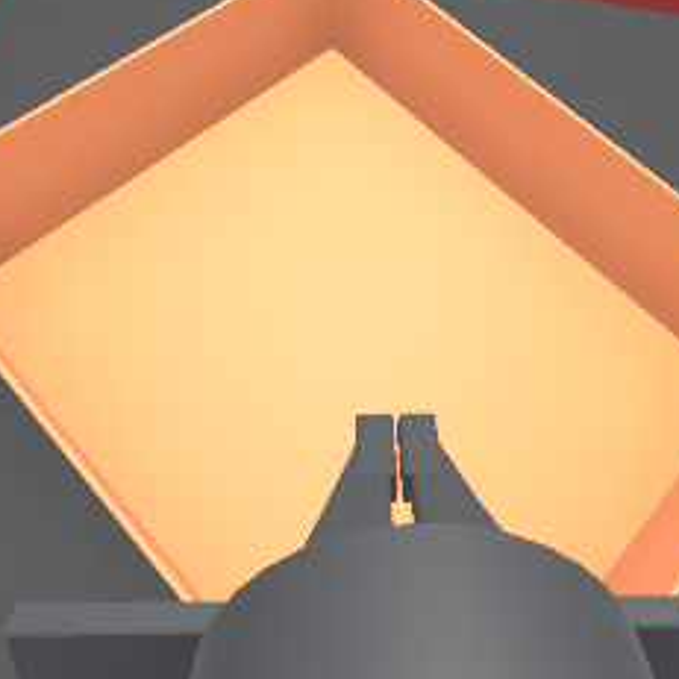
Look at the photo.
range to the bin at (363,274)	33.1 centimetres
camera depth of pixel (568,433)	31.1 centimetres
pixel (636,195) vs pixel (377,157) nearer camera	pixel (636,195)
